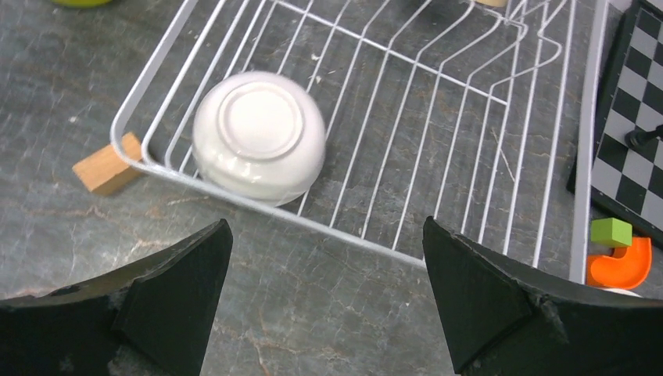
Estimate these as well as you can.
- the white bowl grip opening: 4 inches
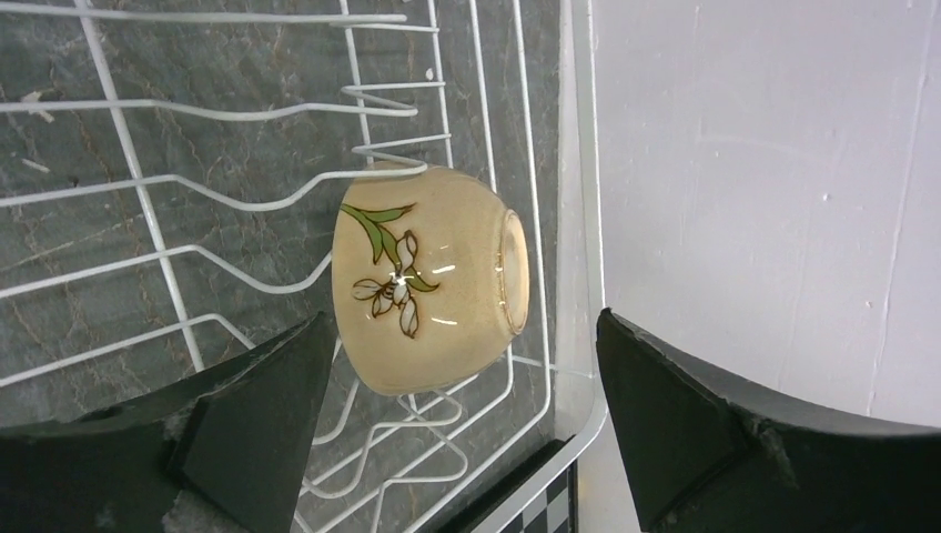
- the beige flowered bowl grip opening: 3 inches
